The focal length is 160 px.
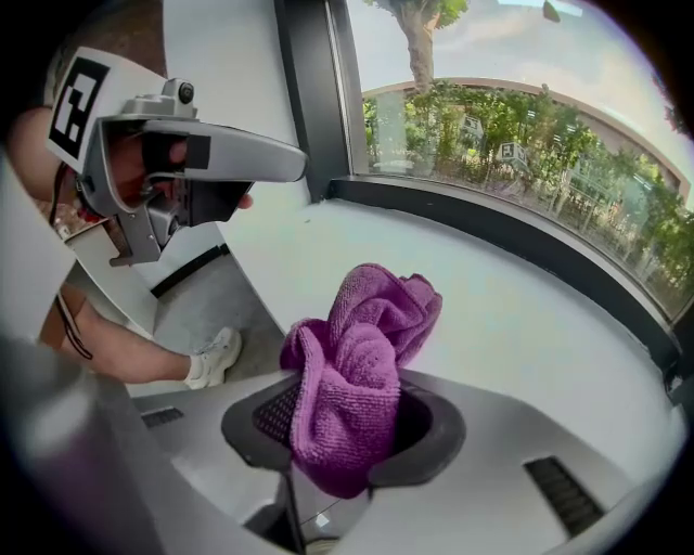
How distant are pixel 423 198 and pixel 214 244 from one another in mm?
1560

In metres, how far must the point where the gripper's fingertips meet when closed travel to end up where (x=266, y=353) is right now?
0.551

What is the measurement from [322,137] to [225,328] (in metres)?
0.714

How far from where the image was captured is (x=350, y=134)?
0.359 metres

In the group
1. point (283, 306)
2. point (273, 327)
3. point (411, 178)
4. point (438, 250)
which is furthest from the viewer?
point (273, 327)

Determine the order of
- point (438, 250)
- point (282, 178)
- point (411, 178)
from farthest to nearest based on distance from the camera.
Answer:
1. point (411, 178)
2. point (438, 250)
3. point (282, 178)

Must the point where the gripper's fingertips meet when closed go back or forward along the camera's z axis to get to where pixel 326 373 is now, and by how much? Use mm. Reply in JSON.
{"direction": "back", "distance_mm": 26}

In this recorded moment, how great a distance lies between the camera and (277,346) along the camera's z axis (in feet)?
1.782

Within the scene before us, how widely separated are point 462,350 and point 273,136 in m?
0.499

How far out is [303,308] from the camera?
0.568ft

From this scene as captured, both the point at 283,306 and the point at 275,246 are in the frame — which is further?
the point at 275,246

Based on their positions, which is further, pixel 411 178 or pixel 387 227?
pixel 411 178

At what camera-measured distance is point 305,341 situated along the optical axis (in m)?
0.094

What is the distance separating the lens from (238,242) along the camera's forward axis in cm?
32.0

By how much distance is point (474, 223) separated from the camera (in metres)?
0.214

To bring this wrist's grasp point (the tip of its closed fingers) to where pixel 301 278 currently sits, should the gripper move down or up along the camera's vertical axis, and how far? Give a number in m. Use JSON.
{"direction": "up", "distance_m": 0.056}

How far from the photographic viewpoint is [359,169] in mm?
418

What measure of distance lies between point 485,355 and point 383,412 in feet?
0.371

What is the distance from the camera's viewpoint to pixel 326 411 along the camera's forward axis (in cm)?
6.6

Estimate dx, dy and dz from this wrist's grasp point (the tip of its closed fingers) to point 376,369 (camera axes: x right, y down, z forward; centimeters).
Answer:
(2.3, -0.6, -2.7)

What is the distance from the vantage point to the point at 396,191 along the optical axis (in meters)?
0.288

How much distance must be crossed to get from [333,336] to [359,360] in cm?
2.1

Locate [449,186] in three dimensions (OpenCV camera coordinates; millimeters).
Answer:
(202, -185, 266)

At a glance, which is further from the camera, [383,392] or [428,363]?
[428,363]

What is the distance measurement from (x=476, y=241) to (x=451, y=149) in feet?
0.646

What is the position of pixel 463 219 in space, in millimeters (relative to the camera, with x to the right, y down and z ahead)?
(189, -99, 224)

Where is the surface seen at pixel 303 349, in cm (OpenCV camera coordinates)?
(-2.6, 4.1, 9.2)
